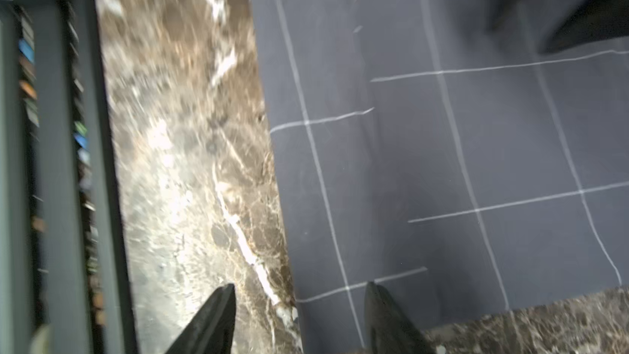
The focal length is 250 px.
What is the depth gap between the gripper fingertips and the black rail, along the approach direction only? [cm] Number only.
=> 7.5
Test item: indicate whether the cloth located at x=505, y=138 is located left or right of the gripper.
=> right
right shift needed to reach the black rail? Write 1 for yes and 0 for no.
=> 0
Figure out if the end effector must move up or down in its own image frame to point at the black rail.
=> up
